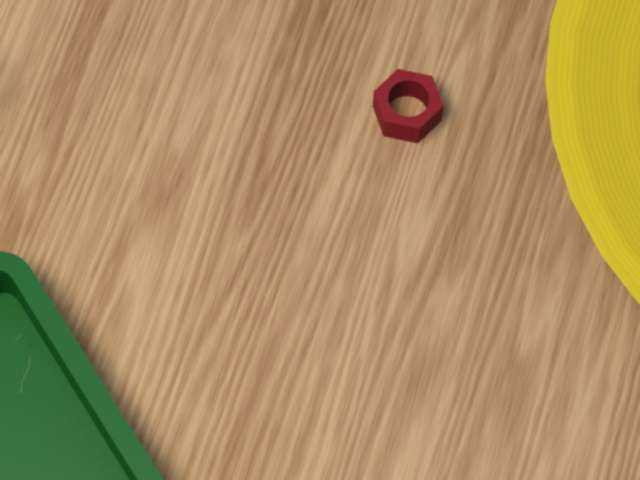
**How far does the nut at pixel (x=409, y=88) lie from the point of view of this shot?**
Around 708mm.

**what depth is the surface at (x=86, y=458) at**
It's 656mm away.

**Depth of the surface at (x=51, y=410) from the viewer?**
662mm.

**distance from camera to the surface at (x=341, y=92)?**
Maybe 713mm.

